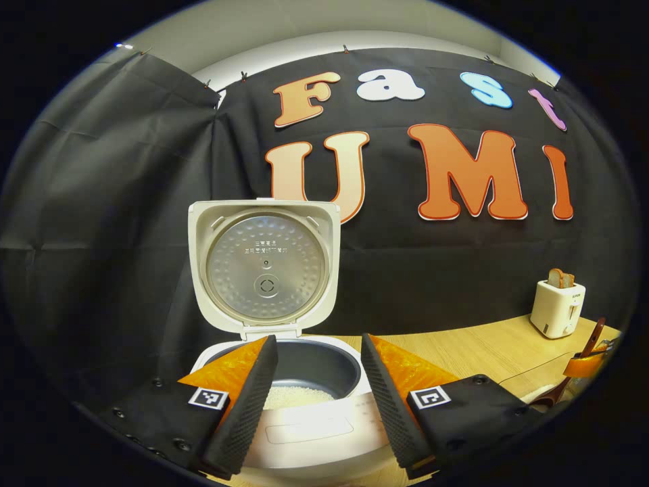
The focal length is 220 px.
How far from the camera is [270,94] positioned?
29.02 inches

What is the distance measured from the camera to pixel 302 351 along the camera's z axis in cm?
29.2

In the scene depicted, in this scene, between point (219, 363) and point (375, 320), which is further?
point (375, 320)

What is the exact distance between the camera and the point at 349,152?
56.8 centimetres

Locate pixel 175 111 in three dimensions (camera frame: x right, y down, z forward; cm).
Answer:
(-64.9, -67.2, 61.1)

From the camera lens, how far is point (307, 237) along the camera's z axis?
1.081 feet

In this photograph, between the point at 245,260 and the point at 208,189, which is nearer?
the point at 245,260

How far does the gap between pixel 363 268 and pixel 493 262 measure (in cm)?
39.8

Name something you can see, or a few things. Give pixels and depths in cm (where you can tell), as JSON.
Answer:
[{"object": "desk", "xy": [479, 348], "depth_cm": 36.6}, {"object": "toaster", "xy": [557, 308]}, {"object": "cooker", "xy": [303, 432]}, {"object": "spoon", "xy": [591, 338]}]

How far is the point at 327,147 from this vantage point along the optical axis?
59.3 cm

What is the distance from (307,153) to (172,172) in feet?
1.638

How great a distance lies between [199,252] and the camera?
0.275 meters

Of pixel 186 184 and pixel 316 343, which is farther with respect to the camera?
pixel 186 184

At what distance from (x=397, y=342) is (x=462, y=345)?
0.185 meters

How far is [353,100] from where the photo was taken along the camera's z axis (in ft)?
1.896

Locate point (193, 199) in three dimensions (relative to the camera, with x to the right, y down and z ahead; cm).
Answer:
(-49.1, -19.3, 69.4)

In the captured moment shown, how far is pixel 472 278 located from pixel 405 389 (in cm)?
58.9

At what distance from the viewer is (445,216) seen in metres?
0.505
